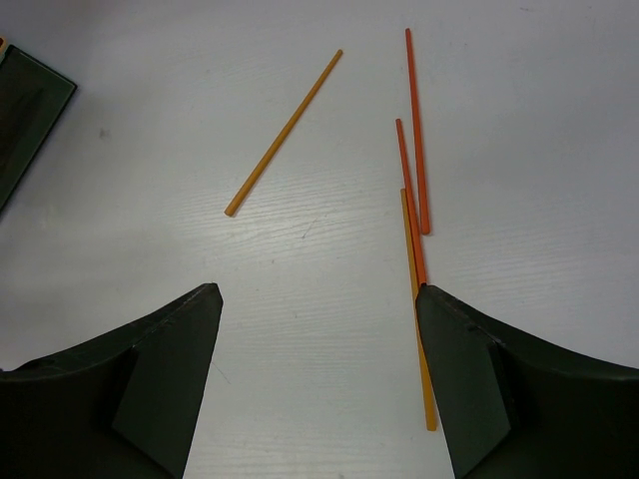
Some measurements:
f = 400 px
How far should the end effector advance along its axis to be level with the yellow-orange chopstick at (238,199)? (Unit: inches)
approx. 7.4 in
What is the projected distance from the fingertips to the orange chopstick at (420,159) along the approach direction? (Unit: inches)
approx. 7.1 in
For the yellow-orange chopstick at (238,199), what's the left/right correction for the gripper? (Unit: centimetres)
7.4 cm left
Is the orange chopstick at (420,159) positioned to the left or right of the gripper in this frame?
right
